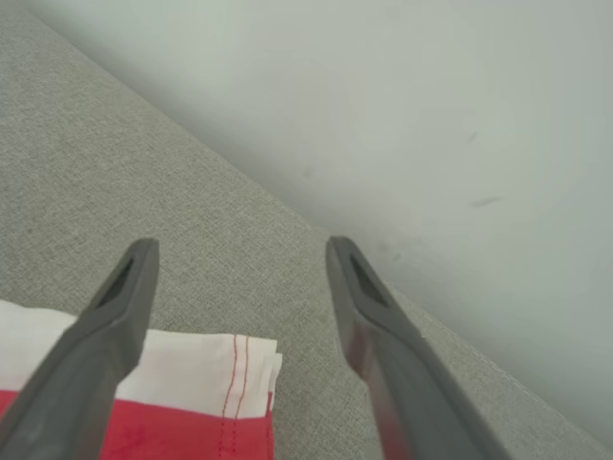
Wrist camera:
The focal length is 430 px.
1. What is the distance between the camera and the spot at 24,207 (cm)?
Around 19.8 centimeters
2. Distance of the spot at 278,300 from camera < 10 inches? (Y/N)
Y
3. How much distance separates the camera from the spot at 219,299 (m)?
Around 0.192 meters
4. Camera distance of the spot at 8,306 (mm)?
Around 165 millimeters
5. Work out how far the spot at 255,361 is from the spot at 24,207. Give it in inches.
Around 5.5 inches
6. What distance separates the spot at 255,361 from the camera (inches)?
Around 7.0 inches
